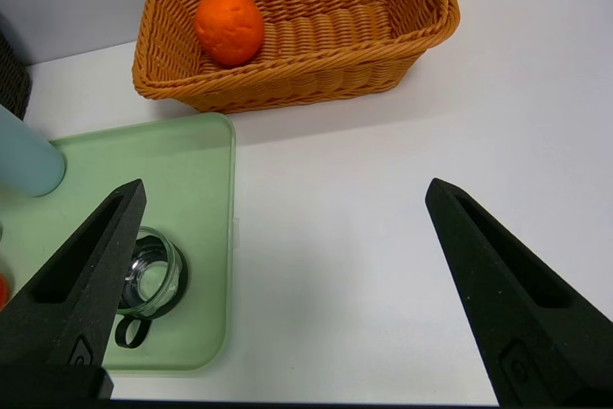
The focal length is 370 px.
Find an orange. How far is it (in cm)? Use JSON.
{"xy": [228, 19], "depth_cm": 36.9}
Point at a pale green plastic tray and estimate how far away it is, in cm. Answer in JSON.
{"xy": [175, 152], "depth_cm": 41.4}
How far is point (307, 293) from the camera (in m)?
0.317
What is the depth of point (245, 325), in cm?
31.7
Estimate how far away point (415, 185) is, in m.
0.339
